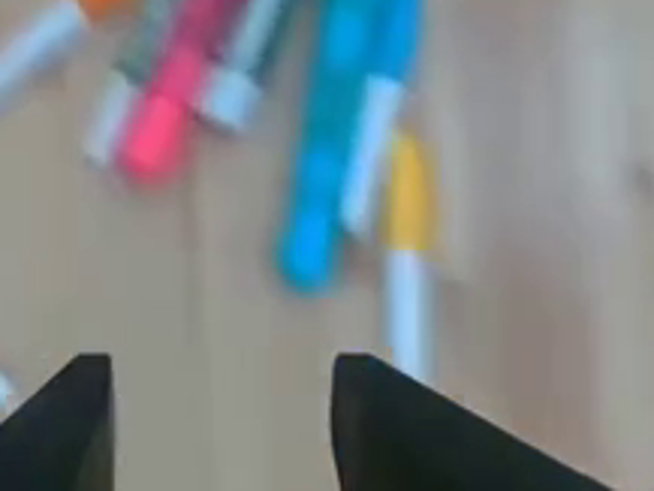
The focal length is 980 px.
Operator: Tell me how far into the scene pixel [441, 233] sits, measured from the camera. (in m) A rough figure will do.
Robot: 0.33
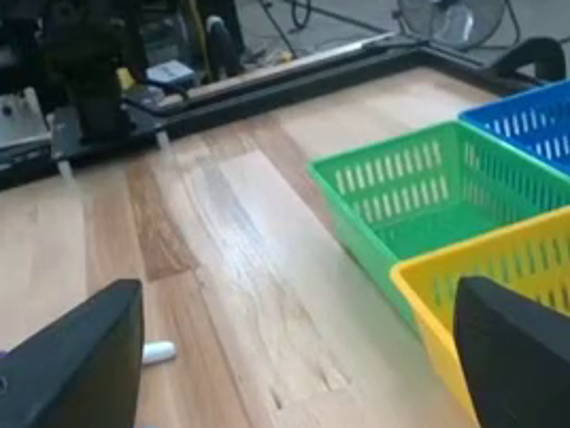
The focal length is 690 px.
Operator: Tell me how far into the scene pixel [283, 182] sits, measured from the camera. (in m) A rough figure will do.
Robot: 0.58
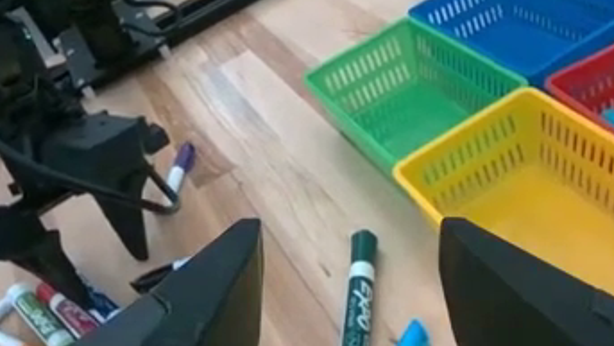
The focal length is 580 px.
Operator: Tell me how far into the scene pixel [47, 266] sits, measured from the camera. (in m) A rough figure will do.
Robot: 0.41
